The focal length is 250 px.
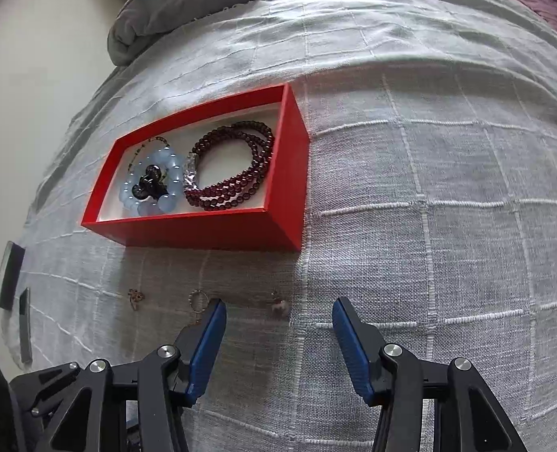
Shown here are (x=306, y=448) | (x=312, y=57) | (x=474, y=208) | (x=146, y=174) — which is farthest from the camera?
(x=312, y=57)

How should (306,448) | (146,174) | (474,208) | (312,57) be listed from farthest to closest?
(312,57)
(146,174)
(474,208)
(306,448)

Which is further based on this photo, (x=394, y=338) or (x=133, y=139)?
(x=133, y=139)

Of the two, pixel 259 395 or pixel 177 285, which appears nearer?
pixel 259 395

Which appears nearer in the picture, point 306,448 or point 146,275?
point 306,448

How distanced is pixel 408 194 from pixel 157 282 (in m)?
0.19

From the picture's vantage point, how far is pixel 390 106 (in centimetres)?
16.7

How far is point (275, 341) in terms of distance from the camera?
13.2 centimetres

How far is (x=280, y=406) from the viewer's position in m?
0.11

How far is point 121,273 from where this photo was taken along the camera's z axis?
7.87 inches

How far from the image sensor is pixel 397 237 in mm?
131

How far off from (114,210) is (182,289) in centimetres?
9.4

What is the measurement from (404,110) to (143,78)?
0.55 m

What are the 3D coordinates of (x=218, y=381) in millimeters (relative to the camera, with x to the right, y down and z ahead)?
(-39, 99, 133)

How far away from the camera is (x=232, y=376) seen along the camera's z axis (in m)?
0.13

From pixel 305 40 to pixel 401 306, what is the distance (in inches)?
12.42

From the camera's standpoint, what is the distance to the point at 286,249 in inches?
5.81

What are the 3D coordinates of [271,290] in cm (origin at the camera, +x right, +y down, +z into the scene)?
(-0.4, 3.8, 14.5)

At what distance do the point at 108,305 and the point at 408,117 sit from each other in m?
0.31

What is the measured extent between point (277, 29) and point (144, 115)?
24.1 cm

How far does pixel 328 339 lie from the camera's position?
4.82 inches

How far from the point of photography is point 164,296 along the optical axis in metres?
0.17

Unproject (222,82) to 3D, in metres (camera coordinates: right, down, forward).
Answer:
(-0.070, -0.184, 0.272)
